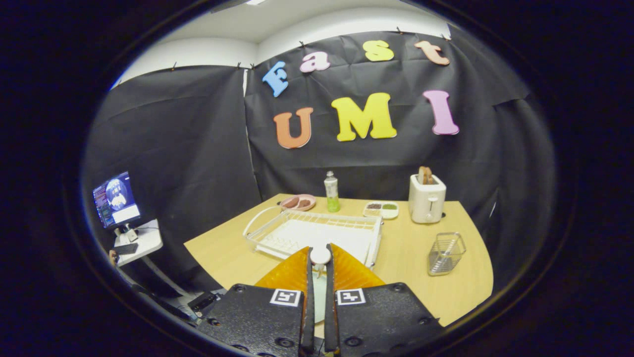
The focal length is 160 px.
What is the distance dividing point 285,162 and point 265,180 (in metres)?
0.26

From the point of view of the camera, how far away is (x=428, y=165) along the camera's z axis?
2.439ft

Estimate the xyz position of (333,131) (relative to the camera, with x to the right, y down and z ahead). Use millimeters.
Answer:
(68, -355, 916)

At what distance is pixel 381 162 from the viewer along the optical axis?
85.7cm

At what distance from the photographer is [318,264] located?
11.1 cm

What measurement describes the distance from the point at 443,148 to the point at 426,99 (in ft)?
1.08

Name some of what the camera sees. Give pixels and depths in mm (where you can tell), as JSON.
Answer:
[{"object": "dish rack", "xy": [277, 233], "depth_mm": 589}, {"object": "plate", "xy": [319, 295]}, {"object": "spoon", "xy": [320, 256], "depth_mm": 115}]

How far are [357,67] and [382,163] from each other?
0.71m

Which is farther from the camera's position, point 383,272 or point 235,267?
point 235,267

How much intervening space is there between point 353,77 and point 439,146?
2.219ft

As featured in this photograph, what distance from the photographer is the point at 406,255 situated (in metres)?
0.37

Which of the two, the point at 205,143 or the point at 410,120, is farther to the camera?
the point at 205,143

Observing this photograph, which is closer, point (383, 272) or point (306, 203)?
point (383, 272)

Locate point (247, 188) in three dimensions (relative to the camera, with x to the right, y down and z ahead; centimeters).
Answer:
(-58.7, 5.6, 117.3)

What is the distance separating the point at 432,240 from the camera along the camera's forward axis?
0.40 meters

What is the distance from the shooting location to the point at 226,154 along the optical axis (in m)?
0.99

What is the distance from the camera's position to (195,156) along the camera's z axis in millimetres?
781

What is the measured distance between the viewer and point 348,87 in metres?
0.78
